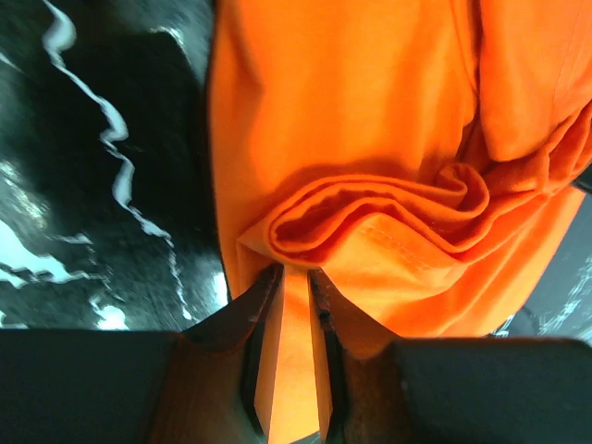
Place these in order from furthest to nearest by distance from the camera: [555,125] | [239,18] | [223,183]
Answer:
1. [555,125]
2. [223,183]
3. [239,18]

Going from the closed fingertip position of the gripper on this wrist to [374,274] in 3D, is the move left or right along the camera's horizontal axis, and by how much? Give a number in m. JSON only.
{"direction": "right", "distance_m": 0.034}

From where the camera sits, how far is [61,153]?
9.3cm

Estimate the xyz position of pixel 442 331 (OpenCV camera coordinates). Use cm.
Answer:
(8.0, 5.8, 19.7)

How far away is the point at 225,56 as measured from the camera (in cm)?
9.5

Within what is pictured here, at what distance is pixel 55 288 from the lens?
0.11 meters

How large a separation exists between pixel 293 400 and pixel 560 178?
6.33 inches

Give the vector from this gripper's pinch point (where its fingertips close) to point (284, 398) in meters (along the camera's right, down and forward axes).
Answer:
(-0.005, 0.068, 0.033)

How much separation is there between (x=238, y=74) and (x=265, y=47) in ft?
0.03

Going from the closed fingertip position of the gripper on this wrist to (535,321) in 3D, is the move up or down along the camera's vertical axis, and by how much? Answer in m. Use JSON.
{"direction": "down", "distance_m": 0.088}

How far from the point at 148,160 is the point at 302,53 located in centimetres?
5.4

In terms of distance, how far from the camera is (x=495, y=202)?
0.485ft

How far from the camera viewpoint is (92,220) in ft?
0.35

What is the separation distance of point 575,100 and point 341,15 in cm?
10.9

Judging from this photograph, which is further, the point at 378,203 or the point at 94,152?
the point at 378,203

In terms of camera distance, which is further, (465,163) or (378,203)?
(465,163)

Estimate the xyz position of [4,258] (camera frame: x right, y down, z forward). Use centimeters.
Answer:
(-8.2, 0.9, 10.0)

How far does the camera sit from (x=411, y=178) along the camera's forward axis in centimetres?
14.0

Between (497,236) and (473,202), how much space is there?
0.077ft

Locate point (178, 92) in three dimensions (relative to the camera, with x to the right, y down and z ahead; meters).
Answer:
(-0.032, -0.036, 0.098)

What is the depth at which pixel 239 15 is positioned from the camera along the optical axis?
9.0 cm

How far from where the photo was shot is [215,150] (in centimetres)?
10.7

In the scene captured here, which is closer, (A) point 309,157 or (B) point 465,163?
(A) point 309,157

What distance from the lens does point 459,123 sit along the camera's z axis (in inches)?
5.37

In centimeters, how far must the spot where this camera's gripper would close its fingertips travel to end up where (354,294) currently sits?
2.9

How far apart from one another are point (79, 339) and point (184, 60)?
0.271 ft

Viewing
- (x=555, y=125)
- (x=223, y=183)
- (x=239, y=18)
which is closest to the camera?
(x=239, y=18)
